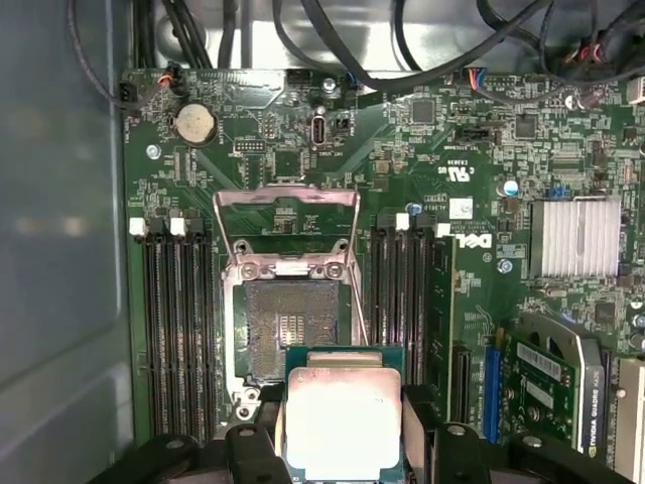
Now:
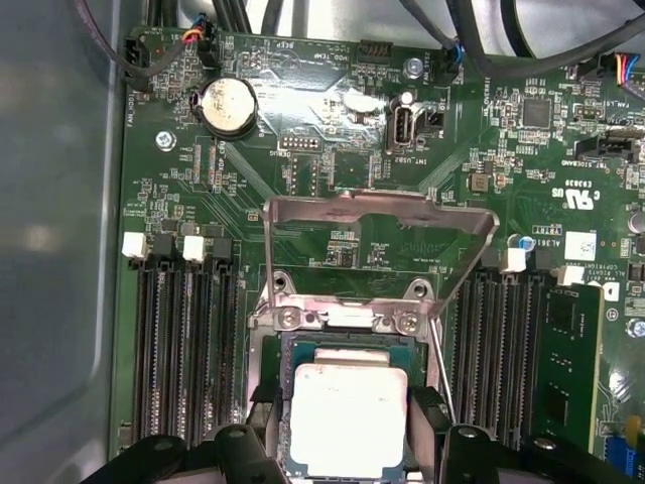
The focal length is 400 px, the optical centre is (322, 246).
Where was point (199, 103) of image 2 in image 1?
[174, 123]
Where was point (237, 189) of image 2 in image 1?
[207, 182]
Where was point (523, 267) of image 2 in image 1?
[407, 226]
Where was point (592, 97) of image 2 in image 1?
[464, 97]
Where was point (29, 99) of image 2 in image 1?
[64, 138]
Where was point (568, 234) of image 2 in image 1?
[451, 200]
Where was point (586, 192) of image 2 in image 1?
[463, 168]
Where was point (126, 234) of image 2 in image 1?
[131, 219]
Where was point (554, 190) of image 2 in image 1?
[439, 168]
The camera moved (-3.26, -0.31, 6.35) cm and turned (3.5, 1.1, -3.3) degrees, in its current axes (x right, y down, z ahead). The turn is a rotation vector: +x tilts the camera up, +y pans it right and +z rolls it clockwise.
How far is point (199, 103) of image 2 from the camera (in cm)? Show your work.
Match in image 1: (174, 123)
Lens distortion: small
With the camera's turn undone = (174, 123) rotated by (-3.5, -1.1, 3.3) degrees = (174, 140)
Parallax in y = 140 − 103 = 37 px
Pixels from centre = 140 − 246 = -106 px
Depth = (focal length × move down − pixels from centre × move ahead) / parallax = (400 × (-0.31) − (-106) × 6.35) / 37 = (-124 − (-673.1)) / 37 = 549.1 / 37 = 14.8 cm
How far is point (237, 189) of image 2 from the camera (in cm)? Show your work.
Match in image 1: (207, 182)
Lens distortion: small
With the camera's turn undone = (207, 182) rotated by (-3.5, -1.1, 3.3) degrees = (203, 200)
Parallax in x = 203 − 237 = -34 px
Pixels from centre = 203 − 322 = -119 px
Depth = (focal length × move right − pixels from centre × move ahead) / parallax = (400 × (-3.26) − (-119) × 6.35) / (-34) = (-1304 − (-755.65)) / (-34) = -548.35 / (-34) = 16.1 cm
